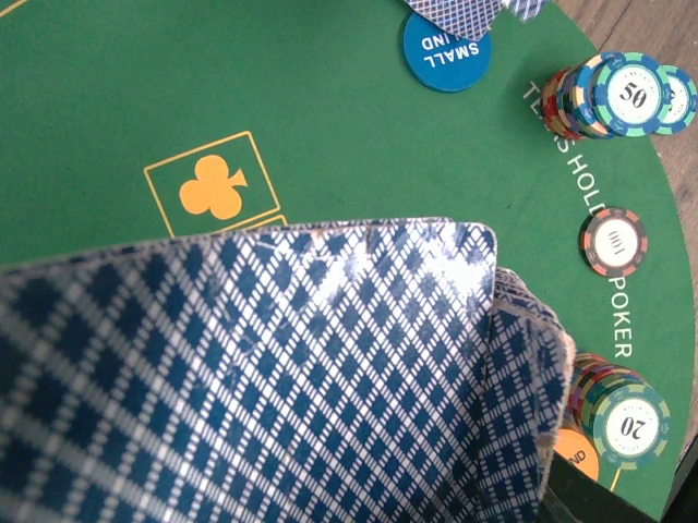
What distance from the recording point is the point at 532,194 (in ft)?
0.78

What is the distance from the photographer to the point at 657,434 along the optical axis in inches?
7.69

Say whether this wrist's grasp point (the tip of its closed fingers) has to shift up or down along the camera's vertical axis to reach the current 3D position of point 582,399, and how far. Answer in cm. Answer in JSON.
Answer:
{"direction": "down", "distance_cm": 2.9}

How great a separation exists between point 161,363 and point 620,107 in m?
0.23

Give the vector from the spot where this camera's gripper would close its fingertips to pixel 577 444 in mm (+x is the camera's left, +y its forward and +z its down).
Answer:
(-126, 143, 66)

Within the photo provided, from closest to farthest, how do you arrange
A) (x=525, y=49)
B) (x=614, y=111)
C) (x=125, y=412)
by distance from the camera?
(x=125, y=412) → (x=614, y=111) → (x=525, y=49)

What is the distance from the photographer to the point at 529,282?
0.780 ft

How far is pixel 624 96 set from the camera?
20.1cm

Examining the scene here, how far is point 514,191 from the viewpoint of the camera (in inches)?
9.26

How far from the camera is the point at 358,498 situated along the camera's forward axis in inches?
2.00

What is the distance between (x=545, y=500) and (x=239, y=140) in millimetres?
204

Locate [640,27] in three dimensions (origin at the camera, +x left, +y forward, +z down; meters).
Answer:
(-0.167, 0.246, -0.138)

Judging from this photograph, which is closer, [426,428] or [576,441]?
[426,428]

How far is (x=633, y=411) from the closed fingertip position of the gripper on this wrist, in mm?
164

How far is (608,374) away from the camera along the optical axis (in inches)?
7.96

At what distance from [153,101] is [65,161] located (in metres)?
0.05

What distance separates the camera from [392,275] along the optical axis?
0.05 m

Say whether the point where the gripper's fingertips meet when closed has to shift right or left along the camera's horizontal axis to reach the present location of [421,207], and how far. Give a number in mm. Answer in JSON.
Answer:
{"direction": "right", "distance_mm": 36}

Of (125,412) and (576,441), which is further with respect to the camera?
(576,441)

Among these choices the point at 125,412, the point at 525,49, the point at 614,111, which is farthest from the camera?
the point at 525,49

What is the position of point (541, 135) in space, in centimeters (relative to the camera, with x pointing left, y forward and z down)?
(-10.5, 23.7, -7.2)

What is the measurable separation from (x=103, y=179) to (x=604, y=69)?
247 mm

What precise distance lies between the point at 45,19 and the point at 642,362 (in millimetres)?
366

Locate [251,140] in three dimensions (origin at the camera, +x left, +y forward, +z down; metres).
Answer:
(0.052, 0.217, -0.064)

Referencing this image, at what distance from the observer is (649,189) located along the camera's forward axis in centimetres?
24.6

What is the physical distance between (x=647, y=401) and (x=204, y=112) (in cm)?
25.2
